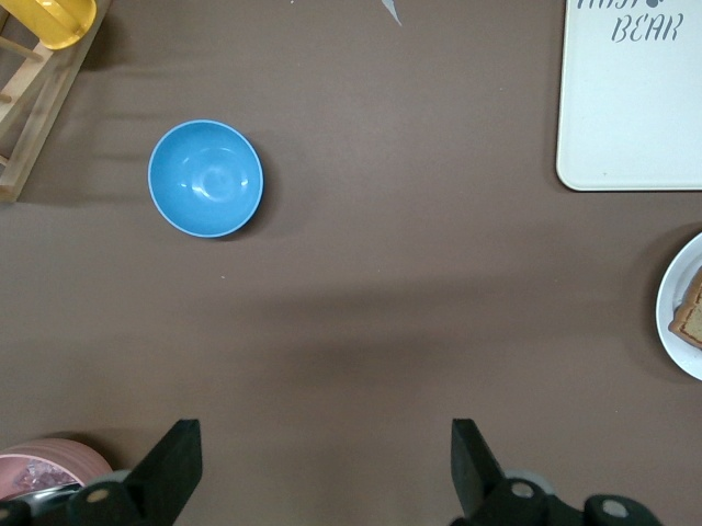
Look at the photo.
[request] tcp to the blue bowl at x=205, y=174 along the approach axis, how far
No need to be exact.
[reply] About 37 cm
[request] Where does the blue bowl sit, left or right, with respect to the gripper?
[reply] Left
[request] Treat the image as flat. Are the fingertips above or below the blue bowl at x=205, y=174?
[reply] Below
